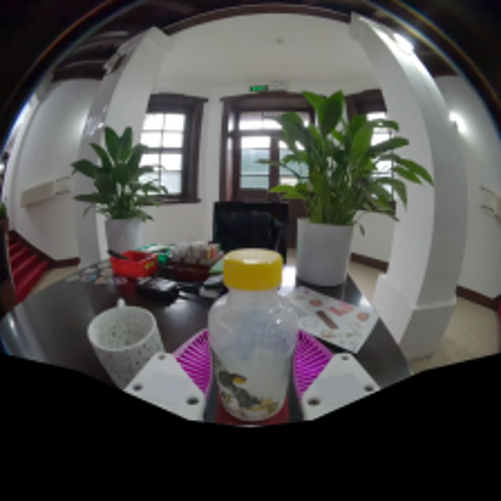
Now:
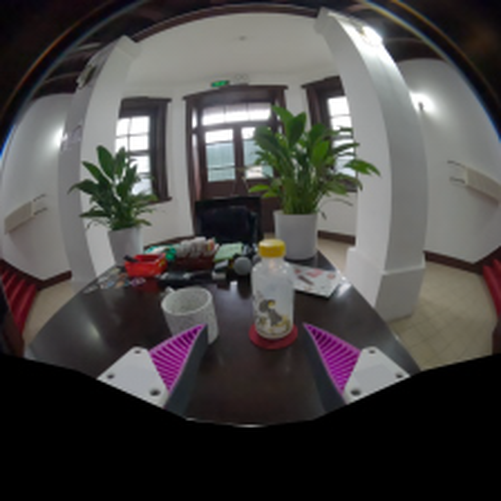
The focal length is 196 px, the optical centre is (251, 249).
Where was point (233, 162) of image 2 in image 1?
[268, 170]
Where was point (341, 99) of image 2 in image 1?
[380, 114]
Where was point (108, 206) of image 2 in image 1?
[106, 192]
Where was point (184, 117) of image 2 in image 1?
[220, 119]
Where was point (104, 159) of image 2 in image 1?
[110, 142]
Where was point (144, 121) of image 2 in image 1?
[179, 119]
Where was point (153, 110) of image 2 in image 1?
[189, 109]
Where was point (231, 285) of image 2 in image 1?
hidden
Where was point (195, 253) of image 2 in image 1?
[191, 259]
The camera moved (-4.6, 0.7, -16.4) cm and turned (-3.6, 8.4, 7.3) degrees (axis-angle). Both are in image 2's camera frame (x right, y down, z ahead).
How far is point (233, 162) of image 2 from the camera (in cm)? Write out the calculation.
Same point in image 1: (268, 170)
Lens distortion: too large to triangulate
Depth by eye ≈ 342.0 cm
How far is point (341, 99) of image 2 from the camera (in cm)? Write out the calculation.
Same point in image 1: (380, 114)
Lens distortion: too large to triangulate
Depth by eye ≈ 232.0 cm
